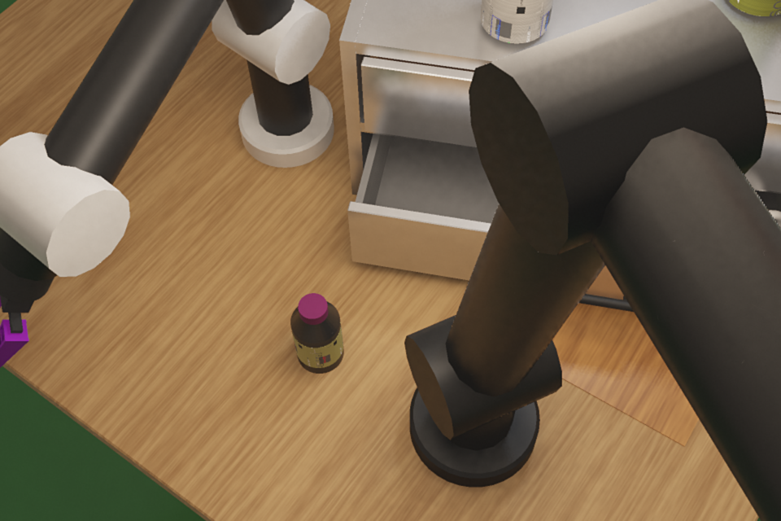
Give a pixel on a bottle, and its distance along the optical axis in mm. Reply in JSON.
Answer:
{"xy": [317, 334], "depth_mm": 1040}

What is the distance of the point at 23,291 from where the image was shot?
3.064ft

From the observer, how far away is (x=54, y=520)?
196.8 centimetres

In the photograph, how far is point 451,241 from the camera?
108.2 centimetres

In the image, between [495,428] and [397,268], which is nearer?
[495,428]

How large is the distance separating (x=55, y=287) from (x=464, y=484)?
0.523 m

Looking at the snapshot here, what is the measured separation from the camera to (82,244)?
2.850 feet

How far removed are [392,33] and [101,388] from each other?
494mm

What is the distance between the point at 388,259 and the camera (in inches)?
44.87

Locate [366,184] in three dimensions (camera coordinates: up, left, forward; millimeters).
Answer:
(84, 26, 1111)

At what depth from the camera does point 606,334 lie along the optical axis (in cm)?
112.6

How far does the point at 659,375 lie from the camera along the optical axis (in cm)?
109.9

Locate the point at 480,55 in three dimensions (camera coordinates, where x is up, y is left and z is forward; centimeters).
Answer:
(20.1, -8.8, 99.0)

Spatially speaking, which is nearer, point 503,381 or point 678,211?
point 678,211

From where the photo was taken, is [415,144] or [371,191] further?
[415,144]

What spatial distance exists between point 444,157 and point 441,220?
0.192 metres

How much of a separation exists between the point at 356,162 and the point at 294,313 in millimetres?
214

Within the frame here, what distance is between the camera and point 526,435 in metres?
1.030
